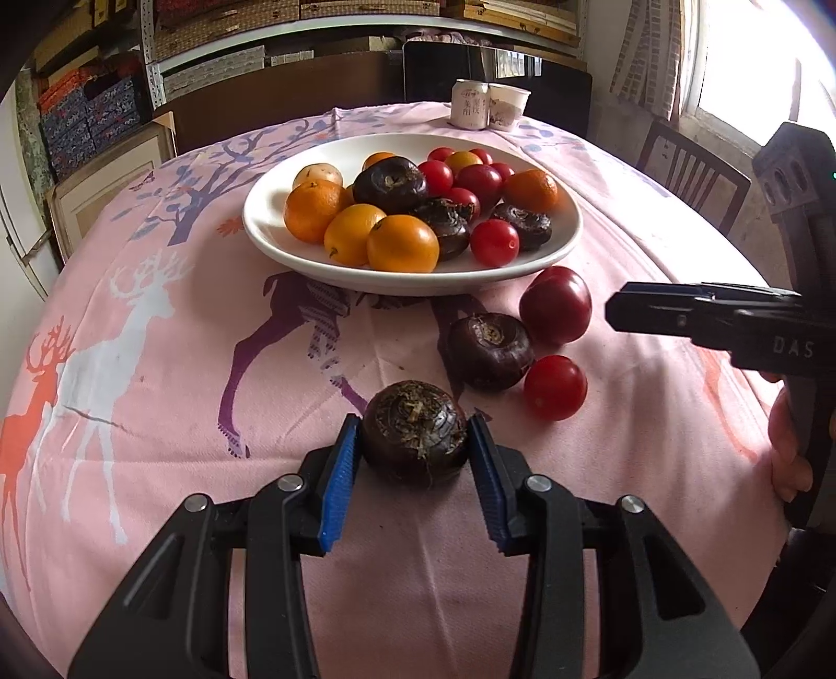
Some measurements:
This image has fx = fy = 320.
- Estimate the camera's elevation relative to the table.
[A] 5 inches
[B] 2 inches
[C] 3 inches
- [A] 5 inches
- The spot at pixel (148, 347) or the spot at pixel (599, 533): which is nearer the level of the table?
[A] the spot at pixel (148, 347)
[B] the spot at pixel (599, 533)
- [A] the spot at pixel (148, 347)
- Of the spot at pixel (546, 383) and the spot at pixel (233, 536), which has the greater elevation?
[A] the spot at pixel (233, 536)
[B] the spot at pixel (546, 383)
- [A] the spot at pixel (233, 536)
